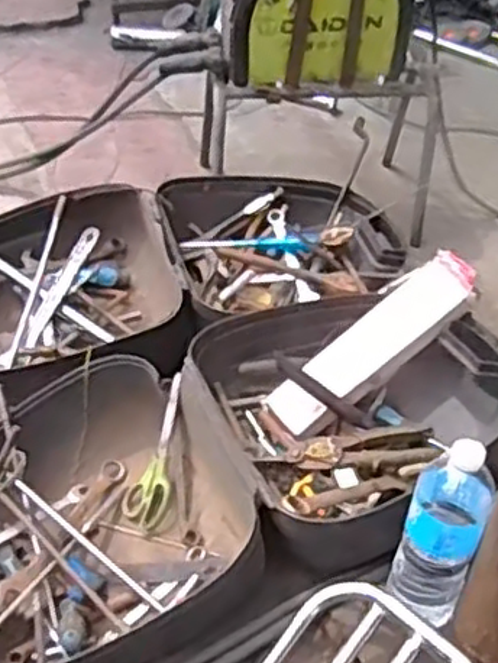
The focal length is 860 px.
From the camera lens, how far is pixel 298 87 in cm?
152.0

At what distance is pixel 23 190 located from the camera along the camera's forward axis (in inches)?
68.58

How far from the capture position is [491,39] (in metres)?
2.423

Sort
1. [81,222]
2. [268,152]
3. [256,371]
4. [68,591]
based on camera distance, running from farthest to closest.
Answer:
[268,152] > [81,222] > [256,371] > [68,591]

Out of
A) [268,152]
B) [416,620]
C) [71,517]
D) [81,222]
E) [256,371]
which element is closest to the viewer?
[416,620]

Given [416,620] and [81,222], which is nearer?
[416,620]

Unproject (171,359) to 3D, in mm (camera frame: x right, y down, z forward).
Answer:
(-104, 39, 1159)

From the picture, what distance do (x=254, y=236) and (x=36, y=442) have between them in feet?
1.812

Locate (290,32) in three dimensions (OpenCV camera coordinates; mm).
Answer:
(67, -483, 1452)

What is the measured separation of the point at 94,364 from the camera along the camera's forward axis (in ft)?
3.740

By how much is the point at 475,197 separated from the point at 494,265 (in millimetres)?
251

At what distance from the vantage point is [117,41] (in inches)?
90.19

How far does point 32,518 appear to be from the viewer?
41.79 inches

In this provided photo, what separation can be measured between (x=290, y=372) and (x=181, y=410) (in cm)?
16.1

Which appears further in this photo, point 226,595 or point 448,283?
point 448,283

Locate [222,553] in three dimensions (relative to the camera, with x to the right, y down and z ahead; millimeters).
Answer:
(-33, 273, 1039)

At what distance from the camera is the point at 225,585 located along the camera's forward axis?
35.18 inches

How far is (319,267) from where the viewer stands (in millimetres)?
1446

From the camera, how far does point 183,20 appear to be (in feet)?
7.742

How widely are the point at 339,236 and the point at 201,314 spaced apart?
32.2cm

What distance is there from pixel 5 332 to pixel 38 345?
0.080m

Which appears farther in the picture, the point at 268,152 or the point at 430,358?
the point at 268,152

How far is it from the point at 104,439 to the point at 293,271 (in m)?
0.458
